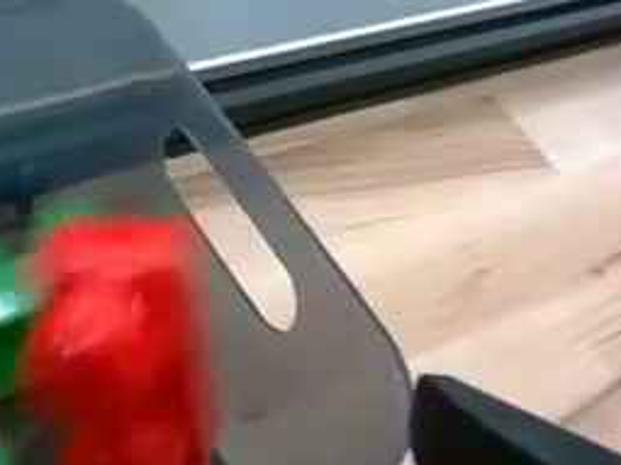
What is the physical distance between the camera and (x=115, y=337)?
0.482 ft

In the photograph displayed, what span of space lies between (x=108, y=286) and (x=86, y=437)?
31 mm

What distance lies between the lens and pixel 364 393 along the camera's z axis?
154 millimetres

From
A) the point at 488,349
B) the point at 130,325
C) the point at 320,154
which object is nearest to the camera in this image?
the point at 130,325

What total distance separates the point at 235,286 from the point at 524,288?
10.1 cm

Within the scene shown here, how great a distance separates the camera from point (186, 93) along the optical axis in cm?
18.1

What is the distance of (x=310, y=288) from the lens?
16.5 cm

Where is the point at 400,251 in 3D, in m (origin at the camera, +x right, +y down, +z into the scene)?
(0.029, 0.007, 0.278)

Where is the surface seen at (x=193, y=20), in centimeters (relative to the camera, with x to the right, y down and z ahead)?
(-24.8, -44.4, 166.2)

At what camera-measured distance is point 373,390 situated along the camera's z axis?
15.1 centimetres

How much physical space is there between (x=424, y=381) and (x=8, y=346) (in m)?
0.10

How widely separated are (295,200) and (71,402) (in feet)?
0.47

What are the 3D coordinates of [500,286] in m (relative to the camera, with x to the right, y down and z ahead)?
(0.061, 0.018, 0.282)

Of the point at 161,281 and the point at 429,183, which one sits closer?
the point at 161,281

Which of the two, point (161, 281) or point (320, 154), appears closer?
point (161, 281)

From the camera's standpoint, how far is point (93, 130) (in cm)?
20.4

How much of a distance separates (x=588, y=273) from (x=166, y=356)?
18.9cm

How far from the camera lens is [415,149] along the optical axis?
1.022 feet

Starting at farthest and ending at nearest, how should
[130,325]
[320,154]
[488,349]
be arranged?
[320,154]
[488,349]
[130,325]

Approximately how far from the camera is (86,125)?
20.2 cm

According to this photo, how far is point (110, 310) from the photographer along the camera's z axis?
0.495 ft
